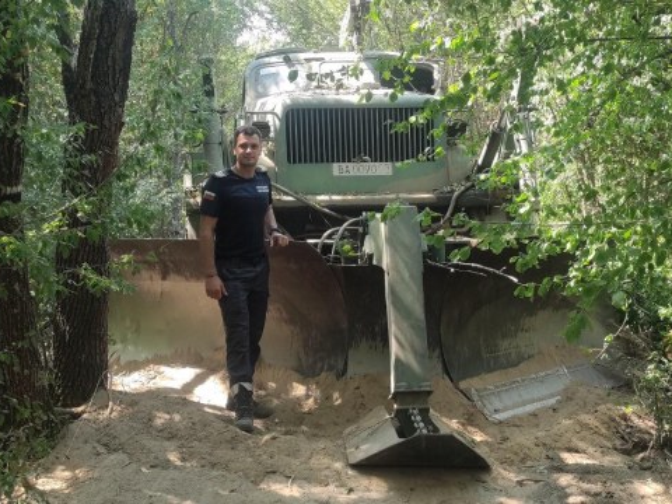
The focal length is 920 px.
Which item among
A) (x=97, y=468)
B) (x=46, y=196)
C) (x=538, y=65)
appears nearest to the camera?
(x=538, y=65)

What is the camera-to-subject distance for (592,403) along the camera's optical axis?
18.1 ft

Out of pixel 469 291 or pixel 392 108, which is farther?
pixel 392 108

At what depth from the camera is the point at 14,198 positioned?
455cm

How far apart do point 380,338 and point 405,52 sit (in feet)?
7.02

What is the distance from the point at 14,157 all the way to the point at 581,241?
2.74 m

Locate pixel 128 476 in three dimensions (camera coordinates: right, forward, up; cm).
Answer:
(-98, 442, -106)

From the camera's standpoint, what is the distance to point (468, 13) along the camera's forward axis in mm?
4714

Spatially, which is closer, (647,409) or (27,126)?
(27,126)

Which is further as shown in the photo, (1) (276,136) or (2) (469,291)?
(1) (276,136)

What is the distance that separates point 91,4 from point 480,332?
3.07m

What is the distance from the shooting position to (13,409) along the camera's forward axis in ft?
15.7

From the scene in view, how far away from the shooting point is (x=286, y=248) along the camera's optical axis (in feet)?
18.9

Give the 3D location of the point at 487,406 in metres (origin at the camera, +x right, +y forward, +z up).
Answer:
(0.92, 5.48, -0.93)

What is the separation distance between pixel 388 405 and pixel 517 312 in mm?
1342

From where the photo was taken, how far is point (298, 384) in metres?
5.69

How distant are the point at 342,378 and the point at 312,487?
1.31 metres

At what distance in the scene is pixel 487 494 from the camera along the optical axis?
172 inches

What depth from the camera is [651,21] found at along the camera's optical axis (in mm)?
3732

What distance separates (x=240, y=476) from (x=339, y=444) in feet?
2.11

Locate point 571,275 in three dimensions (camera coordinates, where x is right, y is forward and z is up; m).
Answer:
(0.97, 3.71, -0.10)

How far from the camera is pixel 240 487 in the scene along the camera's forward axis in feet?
14.2

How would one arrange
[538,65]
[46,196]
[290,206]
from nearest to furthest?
[538,65]
[46,196]
[290,206]
